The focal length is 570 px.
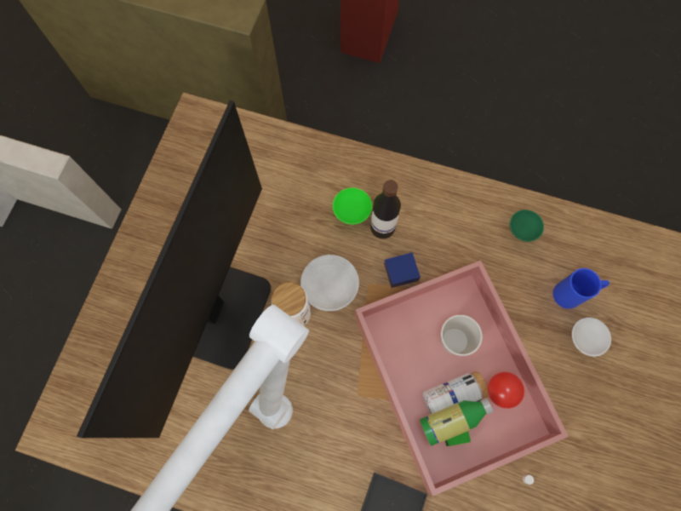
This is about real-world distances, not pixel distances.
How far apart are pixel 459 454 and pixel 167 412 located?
60.8 cm

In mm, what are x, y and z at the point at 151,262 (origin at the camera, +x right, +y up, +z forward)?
(-446, -17, 1331)

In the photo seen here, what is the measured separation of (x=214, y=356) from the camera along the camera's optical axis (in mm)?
1253

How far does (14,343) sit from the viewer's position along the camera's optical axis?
202.6 cm

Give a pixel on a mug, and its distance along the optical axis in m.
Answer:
(581, 284), 1.282 m

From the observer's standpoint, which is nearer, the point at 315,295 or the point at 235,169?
the point at 235,169

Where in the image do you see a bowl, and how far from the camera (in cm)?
(591, 336), 126.9 cm

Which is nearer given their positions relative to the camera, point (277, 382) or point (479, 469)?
point (277, 382)

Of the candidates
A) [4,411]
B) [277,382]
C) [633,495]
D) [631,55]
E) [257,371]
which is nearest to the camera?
[257,371]

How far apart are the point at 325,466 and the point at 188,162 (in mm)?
792

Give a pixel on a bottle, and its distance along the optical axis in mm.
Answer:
(386, 211), 1201 mm

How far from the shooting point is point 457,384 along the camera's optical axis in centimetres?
118.2

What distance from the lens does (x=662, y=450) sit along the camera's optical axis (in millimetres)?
1198

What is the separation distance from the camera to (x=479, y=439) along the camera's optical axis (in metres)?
1.20

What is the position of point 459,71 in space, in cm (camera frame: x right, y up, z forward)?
(49.8, 77.3, 237.1)

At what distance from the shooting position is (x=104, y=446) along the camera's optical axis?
1205 mm

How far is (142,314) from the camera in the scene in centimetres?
84.8

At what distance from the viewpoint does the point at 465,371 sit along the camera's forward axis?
124.8 cm

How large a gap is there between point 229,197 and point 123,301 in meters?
0.43

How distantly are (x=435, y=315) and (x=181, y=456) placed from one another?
2.311 feet
